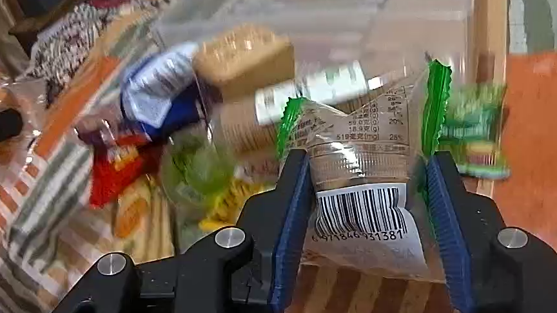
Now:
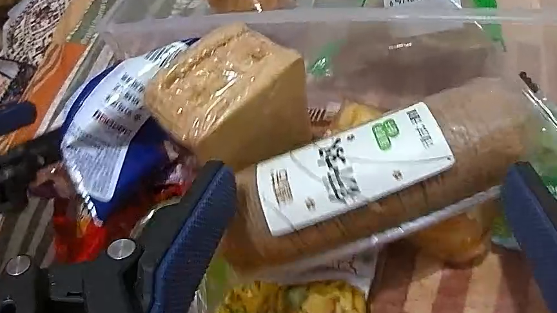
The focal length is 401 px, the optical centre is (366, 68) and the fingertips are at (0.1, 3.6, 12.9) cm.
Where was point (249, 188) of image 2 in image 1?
[251, 103]
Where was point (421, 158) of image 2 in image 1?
[349, 85]
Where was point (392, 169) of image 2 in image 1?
[331, 91]
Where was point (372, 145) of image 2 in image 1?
[323, 80]
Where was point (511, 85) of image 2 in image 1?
[417, 58]
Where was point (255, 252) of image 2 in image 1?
[248, 140]
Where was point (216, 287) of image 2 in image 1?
[222, 175]
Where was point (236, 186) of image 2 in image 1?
[244, 102]
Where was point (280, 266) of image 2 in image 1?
[262, 152]
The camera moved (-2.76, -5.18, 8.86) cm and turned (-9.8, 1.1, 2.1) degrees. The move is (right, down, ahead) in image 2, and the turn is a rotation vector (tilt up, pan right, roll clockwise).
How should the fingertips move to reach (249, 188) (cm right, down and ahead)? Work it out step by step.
In image 1: (251, 103)
Lens distortion: small
With the camera's turn undone = (251, 103) rotated by (9.8, -1.1, -2.1) degrees = (243, 39)
Shift in y = 39 - 188 = -149 px
Pixels from centre = 39 - 68 = -29 px
Depth = (focal length * move down - pixels from centre * move ahead) / shift = (401 * (-5.18) - (-29) * 8.86) / (-149) = (-2077.18 - (-256.94)) / (-149) = -1820.24 / (-149) = 12.2 cm
Right of the camera: about -3.8 cm
Down from the camera: about 3.9 cm
From the fingertips = (right, down, depth) - fingertips = (-3.8, 3.9, 12.2) - (0.1, 3.6, 12.9) = (-3.9, 0.3, -0.7) cm
Between the fingers? maybe
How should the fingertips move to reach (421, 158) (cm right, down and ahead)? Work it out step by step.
In image 1: (349, 85)
Lens distortion: small
With the camera's turn undone = (349, 85) rotated by (9.8, -1.1, -2.1) degrees = (340, 17)
Shift in y = 17 - 158 = -141 px
Pixels from centre = 17 - 68 = -51 px
Depth = (focal length * move down - pixels from centre * move ahead) / shift = (401 * (-5.18) - (-51) * 8.86) / (-141) = (-2077.18 - (-451.86)) / (-141) = -1625.32 / (-141) = 11.5 cm
Right of the camera = (x - centre x) * depth / focal length = (421 - 366) * 11.5 / 401 = 1.6 cm
Down from the camera = (y - centre y) * depth / focal length = (158 - 68) * 11.5 / 401 = 2.6 cm
From the fingertips = (right, down, depth) - fingertips = (1.6, 2.6, 11.5) - (0.1, 3.6, 12.9) = (1.5, -1.0, -1.4) cm
Between the fingers? maybe
